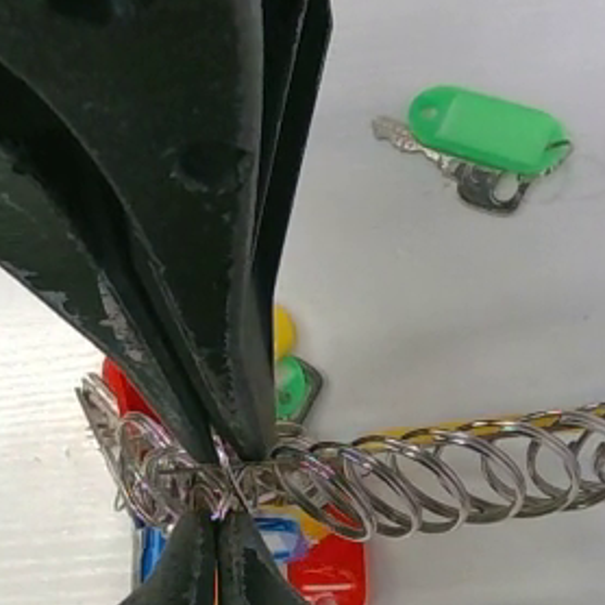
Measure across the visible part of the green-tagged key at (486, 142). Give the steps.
True span ≈ 4.5 cm
Edge pixels: (421, 94), (535, 178)
Span in pixels = √((535 - 421)² + (178 - 94)²) = 142 px
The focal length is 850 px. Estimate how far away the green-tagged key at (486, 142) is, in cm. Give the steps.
Distance from the camera = focal length · true span / span in pixels = 850 · 4.5 / 142 = 26.9 cm
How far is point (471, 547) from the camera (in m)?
0.238
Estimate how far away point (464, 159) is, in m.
0.258
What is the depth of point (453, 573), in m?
0.238
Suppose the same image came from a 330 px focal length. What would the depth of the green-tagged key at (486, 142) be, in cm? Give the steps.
Distance from the camera = focal length · true span / span in pixels = 330 · 4.5 / 142 = 10.5 cm
